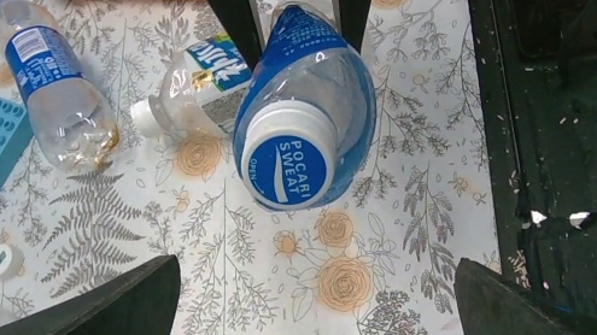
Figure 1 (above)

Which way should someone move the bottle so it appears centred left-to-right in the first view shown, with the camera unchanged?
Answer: Right
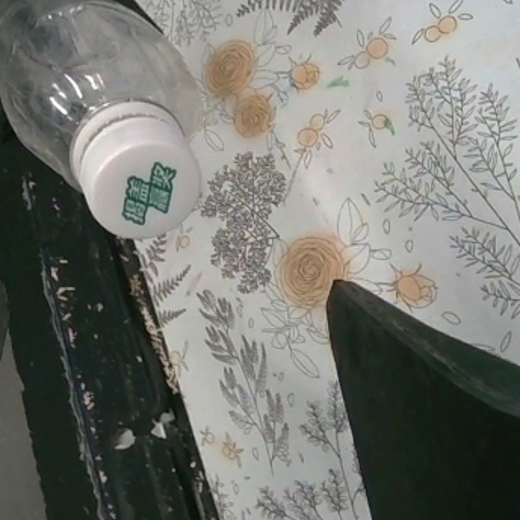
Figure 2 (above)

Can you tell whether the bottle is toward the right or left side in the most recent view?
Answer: Left
